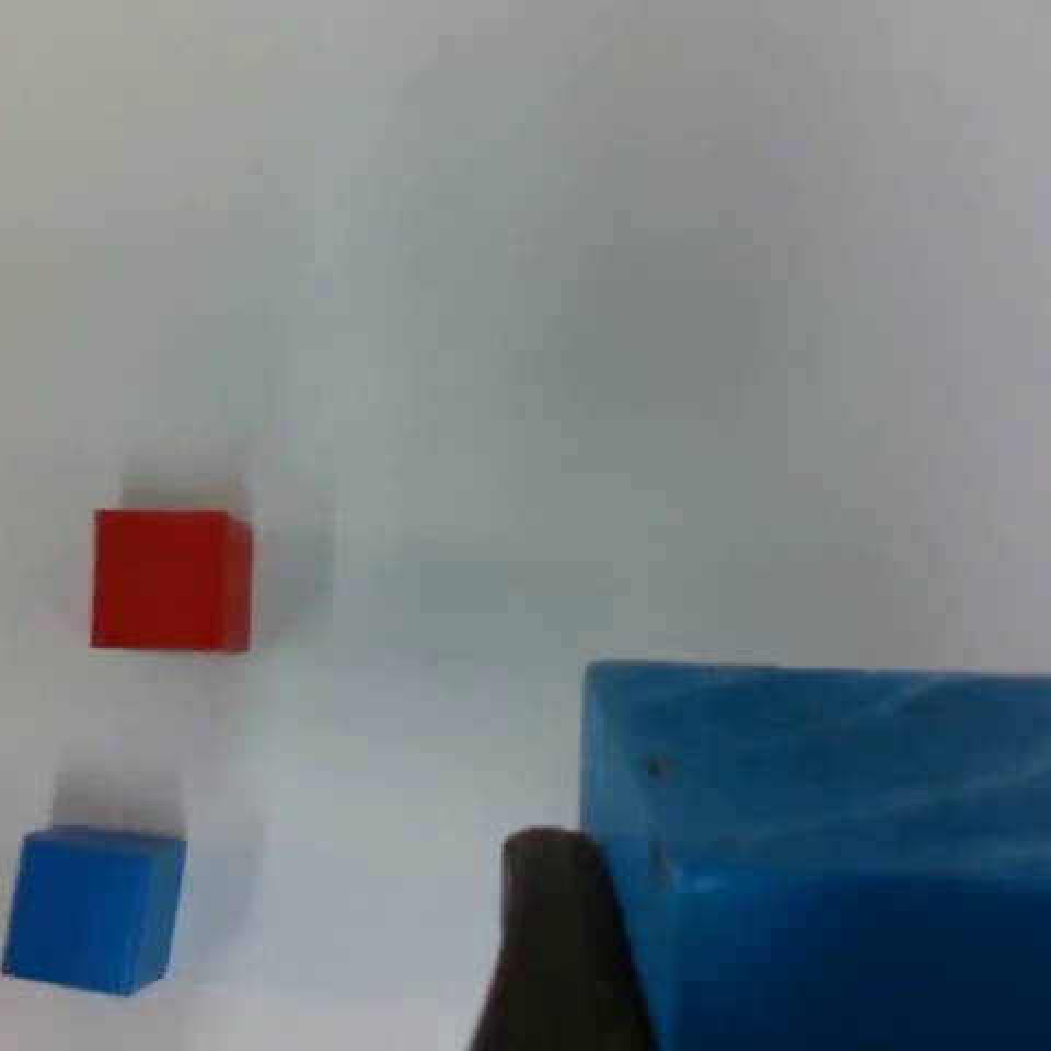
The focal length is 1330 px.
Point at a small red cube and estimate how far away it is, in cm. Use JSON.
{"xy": [174, 579], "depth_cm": 29.4}
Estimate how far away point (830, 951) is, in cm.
9.8
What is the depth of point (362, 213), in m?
0.331
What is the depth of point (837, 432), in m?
0.311
